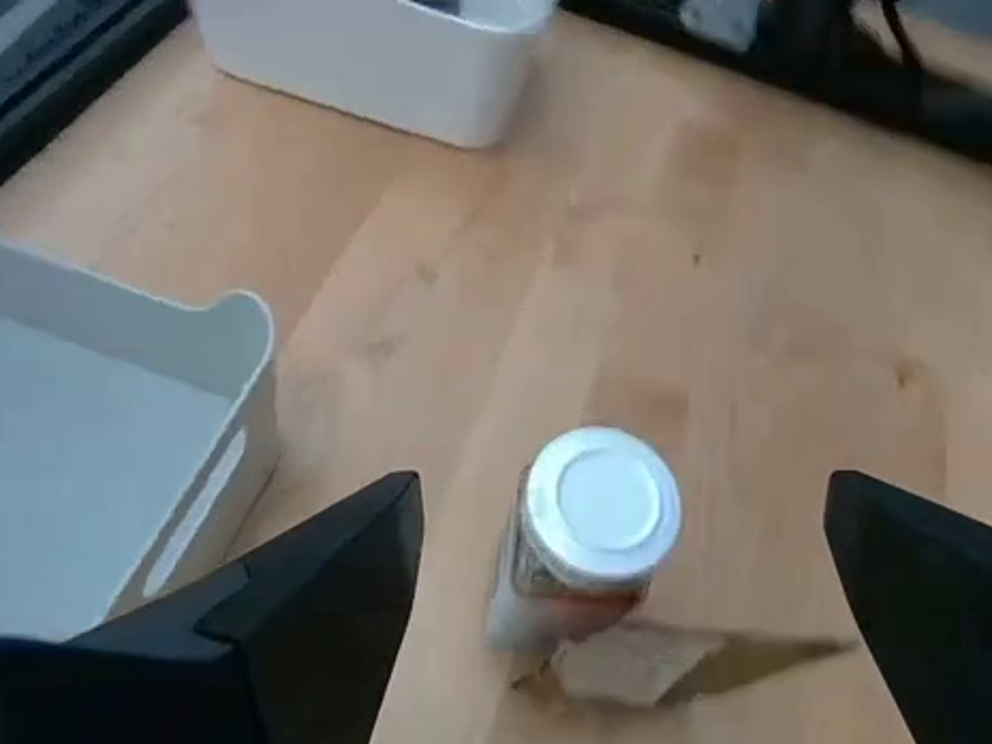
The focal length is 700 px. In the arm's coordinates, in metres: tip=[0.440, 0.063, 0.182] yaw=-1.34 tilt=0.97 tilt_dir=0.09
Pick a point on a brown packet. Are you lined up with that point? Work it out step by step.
Brown packet: at (648, 663)
Where the gripper would land, going straight down: (488, 714)
Gap right in the image ≈ 0.035 m
Gap up in the image ≈ 0.000 m
Image right, in the arm's axes = (cos(yaw), sin(yaw)) = (cos(-1.34), sin(-1.34)) = (0.229, -0.973)
Image up, in the arm's axes = (-sin(yaw), cos(yaw)) = (0.973, 0.229)
Move = gap right × image right + gap up × image up = 0.035 × (0.229, -0.973) + 0.000 × (0.973, 0.229) = (0.008, -0.034) m
New position = tip + move = (0.440, 0.063) + (0.008, -0.034) = (0.448, 0.029) m
Length of the move = √(0.008² + (-0.034)²) = 0.035 m
Lined up (within 0.02 m)? 0.035 ≥ 0.02, so no
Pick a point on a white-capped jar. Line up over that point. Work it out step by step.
White-capped jar: at (591, 531)
Where the gripper would land, going straight down: (488, 714)
Gap right in the image ≈ 0.013 m
Gap up in the image ≈ 0.028 m
Image right, in the arm's axes = (cos(yaw), sin(yaw)) = (cos(-1.34), sin(-1.34)) = (0.229, -0.973)
Image up, in the arm's axes = (-sin(yaw), cos(yaw)) = (0.973, 0.229)
Move = gap right × image right + gap up × image up = 0.013 × (0.229, -0.973) + 0.028 × (0.973, 0.229) = (0.030, -0.006) m
New position = tip + move = (0.440, 0.063) + (0.030, -0.006) = (0.470, 0.057) m
Length of the move = √(0.030² + (-0.006)²) = 0.031 m
Lined up before the move (within 0.02 m)? 0.031 ≥ 0.02, so no
